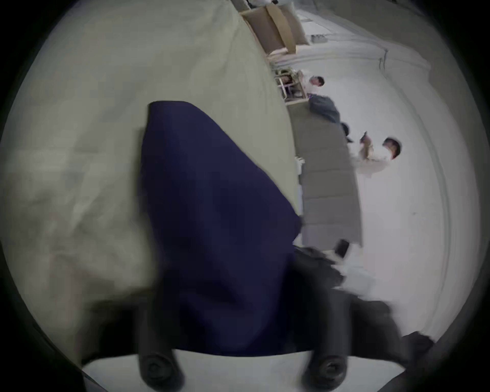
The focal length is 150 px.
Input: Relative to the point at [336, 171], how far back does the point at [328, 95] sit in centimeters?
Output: 137.4 cm, approximately.
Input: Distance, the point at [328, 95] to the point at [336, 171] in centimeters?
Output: It comes to 259.2 cm.
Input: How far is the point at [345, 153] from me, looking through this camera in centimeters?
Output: 79.2 cm.
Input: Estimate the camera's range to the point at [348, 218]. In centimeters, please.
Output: I'd say 73.9 cm.
